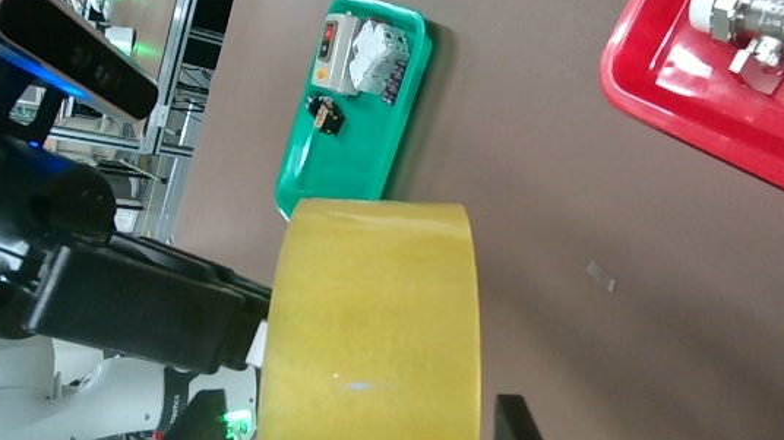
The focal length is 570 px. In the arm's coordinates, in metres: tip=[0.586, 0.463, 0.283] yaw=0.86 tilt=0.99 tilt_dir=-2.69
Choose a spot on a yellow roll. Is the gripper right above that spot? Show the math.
Yellow roll: at (370, 383)
Where the gripper would land: (777, 367)
Offset right in the picture ≈ 0.026 m, ignoring height (the point only appears left of the landing spot because of the viewpoint)
Offset up in the picture ≈ 0.011 m, ignoring height (the point only appears below the landing spot because of the viewpoint)
Picture right, in the arm's axes = (cos(yaw), sin(yaw)) = (cos(0.86), sin(0.86)) = (0.652, 0.758)
Picture up, in the arm's axes = (-sin(yaw), cos(yaw)) = (-0.758, 0.652)
Move = offset right × picture right + offset up × picture up = 0.026 × (0.652, 0.758) + 0.011 × (-0.758, 0.652) = (0.009, 0.027) m
New position = tip + move = (0.586, 0.463) + (0.009, 0.027) = (0.595, 0.490) m
Length of the move = √(0.009² + 0.027²) = 0.028 m
Lined up (within 0.02 m)? 0.028 ≥ 0.02, so no
